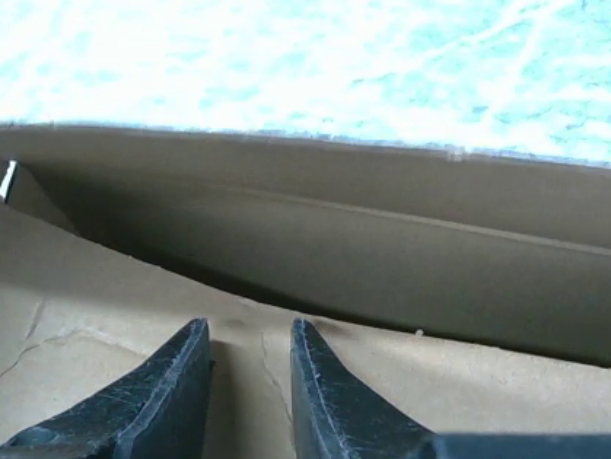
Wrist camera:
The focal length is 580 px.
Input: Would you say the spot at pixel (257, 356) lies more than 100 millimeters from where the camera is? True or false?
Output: true
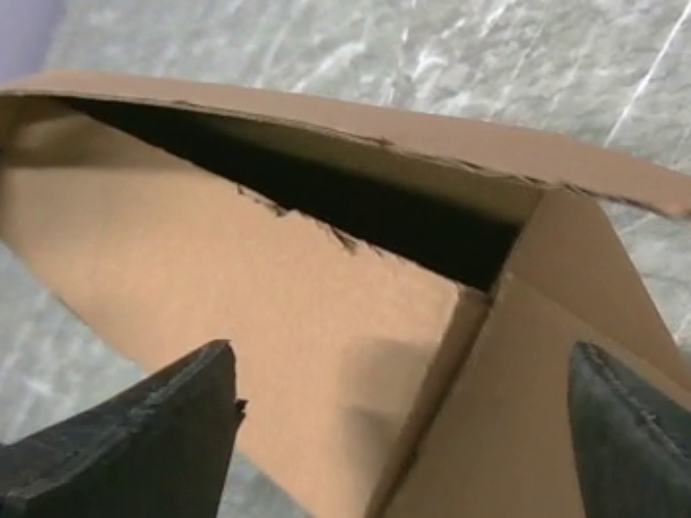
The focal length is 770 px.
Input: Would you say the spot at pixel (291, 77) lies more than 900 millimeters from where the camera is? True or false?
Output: false
